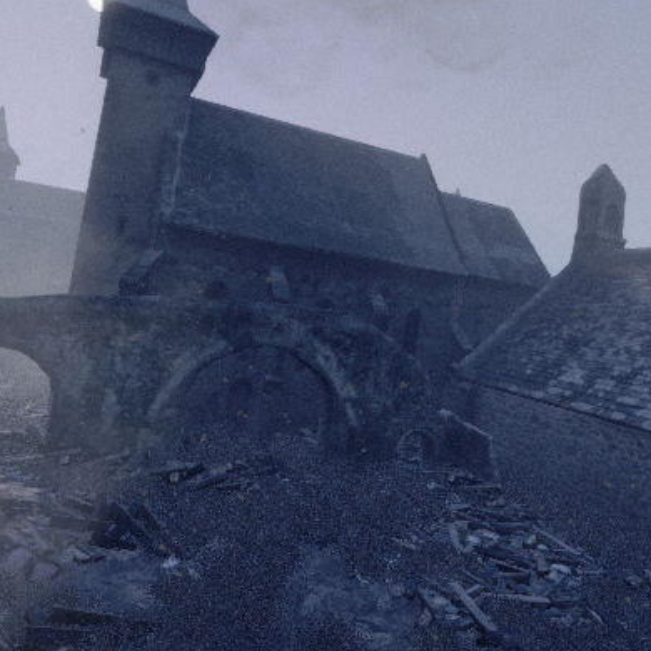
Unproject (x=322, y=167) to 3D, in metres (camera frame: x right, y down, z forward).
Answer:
(-0.10, -7.31, 23.71)

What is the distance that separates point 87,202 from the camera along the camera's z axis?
19825 mm

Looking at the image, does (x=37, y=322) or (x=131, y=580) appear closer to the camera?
(x=131, y=580)

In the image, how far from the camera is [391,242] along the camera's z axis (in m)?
22.9

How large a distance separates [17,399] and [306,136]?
15.9m

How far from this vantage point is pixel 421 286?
23.2 meters

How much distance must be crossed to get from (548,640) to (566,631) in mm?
595

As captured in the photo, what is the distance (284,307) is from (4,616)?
962cm

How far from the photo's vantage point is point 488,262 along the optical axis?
83.6 ft

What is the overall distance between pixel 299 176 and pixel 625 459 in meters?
15.9

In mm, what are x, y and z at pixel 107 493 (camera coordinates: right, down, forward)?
(-4716, 3533, 12477)

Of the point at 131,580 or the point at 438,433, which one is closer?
the point at 131,580

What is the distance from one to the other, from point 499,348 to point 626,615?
12821mm

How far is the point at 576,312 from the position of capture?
2102cm

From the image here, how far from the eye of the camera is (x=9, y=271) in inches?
1494

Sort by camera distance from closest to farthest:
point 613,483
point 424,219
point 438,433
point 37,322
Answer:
1. point 37,322
2. point 613,483
3. point 438,433
4. point 424,219

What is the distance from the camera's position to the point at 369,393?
1732 cm

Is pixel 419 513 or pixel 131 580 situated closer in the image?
pixel 131 580

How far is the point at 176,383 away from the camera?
15.4 meters

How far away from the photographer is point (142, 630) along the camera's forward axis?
8182mm

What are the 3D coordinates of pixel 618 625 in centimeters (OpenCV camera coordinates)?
(510, 510, 991)

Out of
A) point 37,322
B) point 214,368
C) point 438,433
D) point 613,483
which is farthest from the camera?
point 214,368

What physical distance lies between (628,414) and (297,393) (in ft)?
37.1
